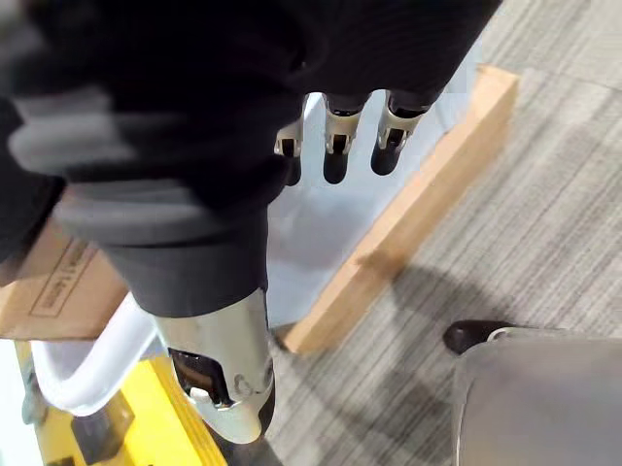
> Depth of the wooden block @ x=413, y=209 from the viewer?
45.1 centimetres
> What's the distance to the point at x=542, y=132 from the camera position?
55.3 centimetres
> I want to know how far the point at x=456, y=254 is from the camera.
57.2 centimetres
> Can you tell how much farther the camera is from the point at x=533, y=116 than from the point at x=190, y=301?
50.7 centimetres
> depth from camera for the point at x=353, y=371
61.7 centimetres
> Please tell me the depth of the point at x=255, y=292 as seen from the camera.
6.8 centimetres
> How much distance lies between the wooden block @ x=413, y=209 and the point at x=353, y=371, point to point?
36.7 centimetres
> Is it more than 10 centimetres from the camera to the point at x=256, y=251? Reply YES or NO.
NO
